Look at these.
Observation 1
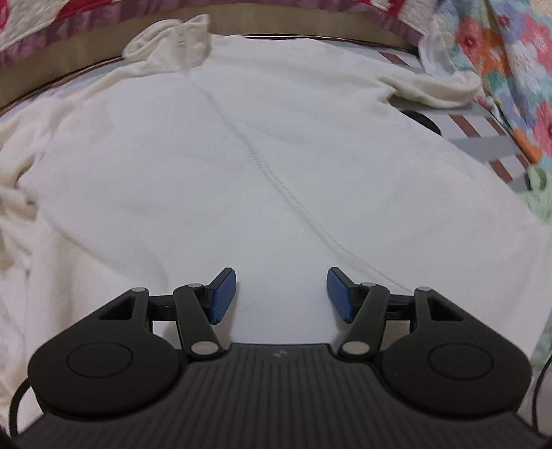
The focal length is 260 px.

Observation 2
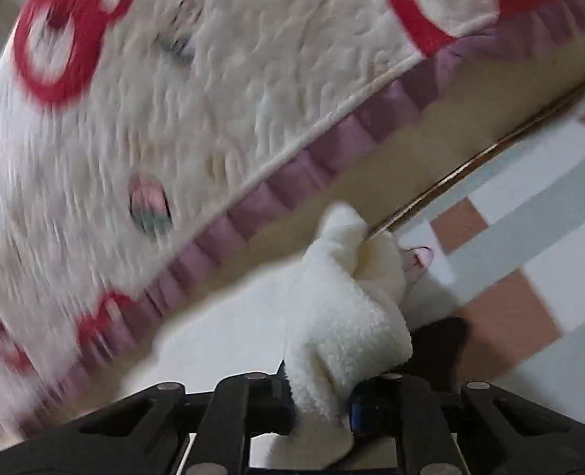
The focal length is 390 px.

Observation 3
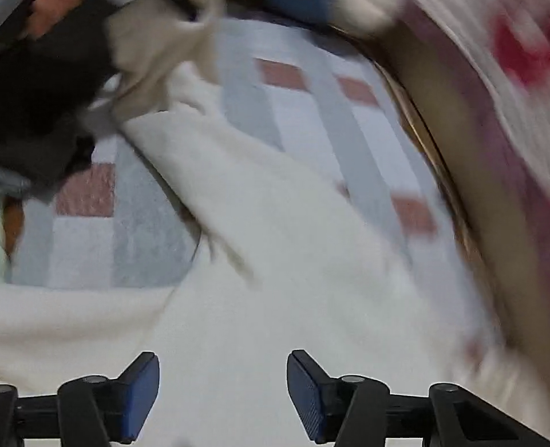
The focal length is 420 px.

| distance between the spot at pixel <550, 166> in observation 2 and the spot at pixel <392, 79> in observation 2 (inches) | 7 |
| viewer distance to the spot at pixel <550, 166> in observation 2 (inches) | 11 |
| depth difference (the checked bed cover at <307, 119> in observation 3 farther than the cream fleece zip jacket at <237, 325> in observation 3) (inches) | 8 |
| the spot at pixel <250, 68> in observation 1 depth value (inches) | 14 |
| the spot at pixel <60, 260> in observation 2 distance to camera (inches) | 20 |
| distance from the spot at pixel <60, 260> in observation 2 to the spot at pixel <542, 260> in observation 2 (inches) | 23 |
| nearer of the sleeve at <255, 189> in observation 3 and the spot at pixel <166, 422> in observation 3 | spot at pixel <166, 422> in observation 3 |
